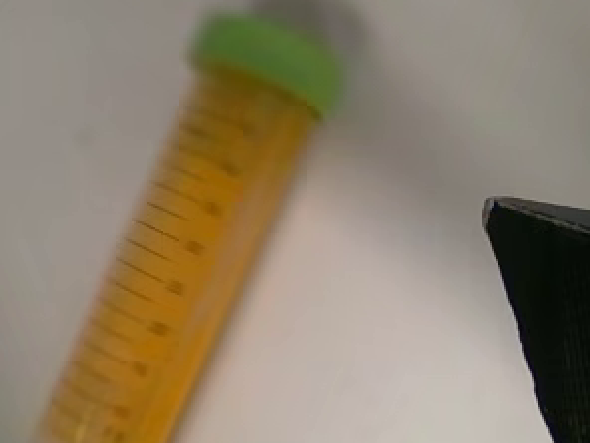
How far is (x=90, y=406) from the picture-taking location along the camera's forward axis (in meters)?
0.173

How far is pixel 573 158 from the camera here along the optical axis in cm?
17.1

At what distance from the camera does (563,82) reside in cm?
17.4

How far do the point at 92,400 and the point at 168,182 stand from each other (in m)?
0.051

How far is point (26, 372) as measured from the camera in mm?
188

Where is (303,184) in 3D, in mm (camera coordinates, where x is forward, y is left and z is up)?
(181, -2, 8)

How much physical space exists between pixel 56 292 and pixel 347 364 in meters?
0.072

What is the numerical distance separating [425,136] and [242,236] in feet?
0.148

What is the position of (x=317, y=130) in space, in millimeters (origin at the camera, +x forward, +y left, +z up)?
(182, -5, 21)

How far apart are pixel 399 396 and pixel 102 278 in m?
0.073

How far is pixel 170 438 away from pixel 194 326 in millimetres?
27

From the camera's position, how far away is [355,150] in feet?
0.591

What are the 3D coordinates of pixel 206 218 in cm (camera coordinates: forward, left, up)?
(17.3, 2.0, 0.1)

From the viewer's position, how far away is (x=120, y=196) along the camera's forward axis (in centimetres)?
19.0

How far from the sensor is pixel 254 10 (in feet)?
0.625

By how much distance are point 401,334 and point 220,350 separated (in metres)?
0.040

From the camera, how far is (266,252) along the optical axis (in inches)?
7.14

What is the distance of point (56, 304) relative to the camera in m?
0.189
